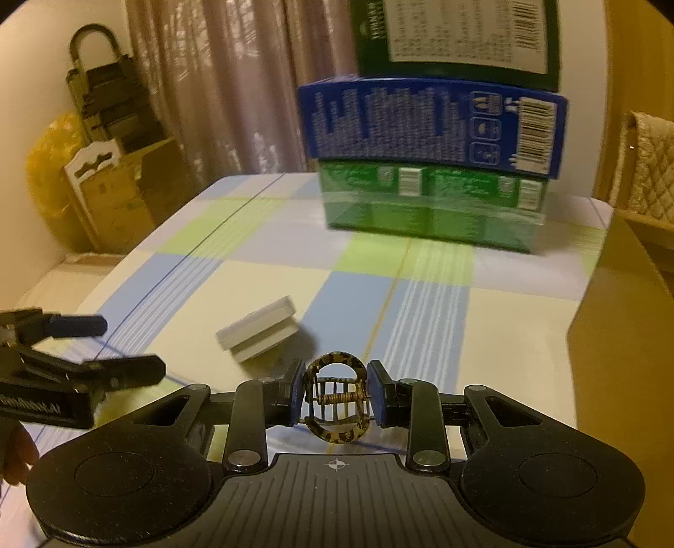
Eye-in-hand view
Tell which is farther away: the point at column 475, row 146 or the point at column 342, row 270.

point at column 342, row 270

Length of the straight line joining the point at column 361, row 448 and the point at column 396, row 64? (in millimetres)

327

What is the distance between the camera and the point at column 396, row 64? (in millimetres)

243

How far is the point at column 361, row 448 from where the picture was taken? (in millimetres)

185

